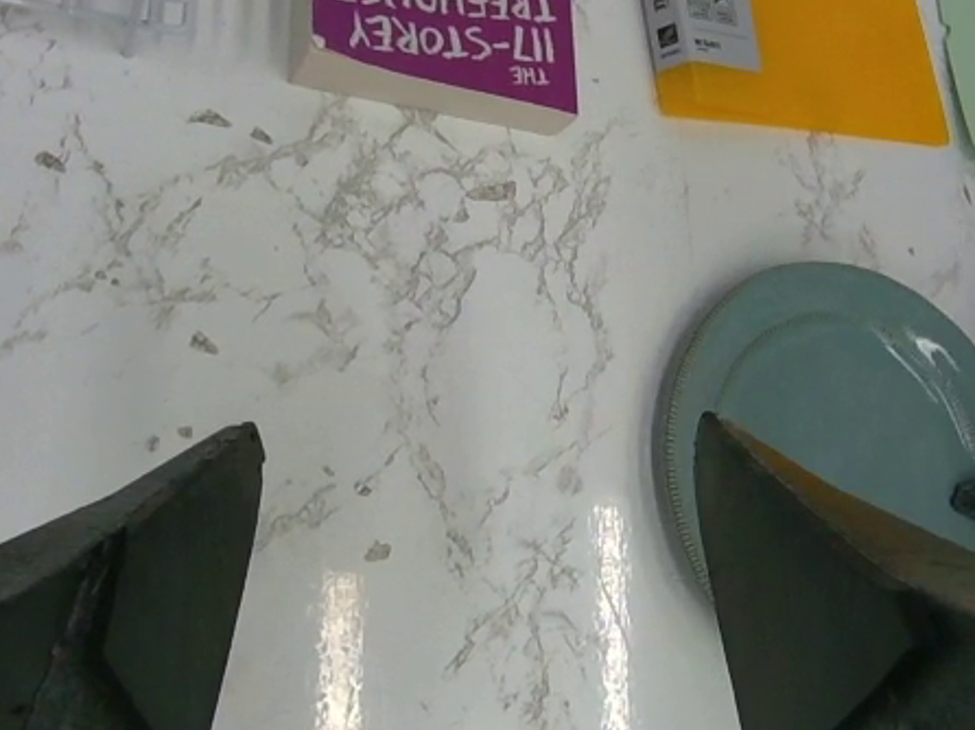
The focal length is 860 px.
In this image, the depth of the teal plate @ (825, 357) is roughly 45.3 cm.
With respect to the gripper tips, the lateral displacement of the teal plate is 18.2 cm to the right.
